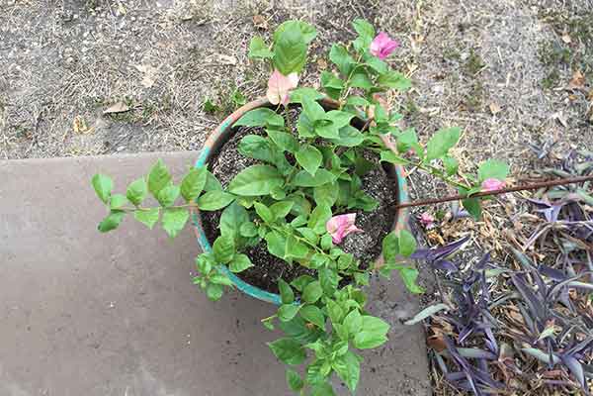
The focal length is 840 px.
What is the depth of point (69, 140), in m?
1.83
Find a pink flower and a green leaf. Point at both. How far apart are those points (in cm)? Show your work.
Pink flower: pixel (341, 227), depth ≈ 126.0 cm
Green leaf: pixel (256, 181), depth ≈ 130.4 cm
Offset in the image plane ≈ 14.8 cm
Depth offset = 130.4 − 126.0 = 4.4 cm
Distance = √(offset in the image plane² + depth offset²) = √(14.8² + 4.4²) = 15.4 cm
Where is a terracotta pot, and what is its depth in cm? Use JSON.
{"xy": [222, 140], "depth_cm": 145.4}
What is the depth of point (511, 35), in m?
1.98
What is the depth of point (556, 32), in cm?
199.7
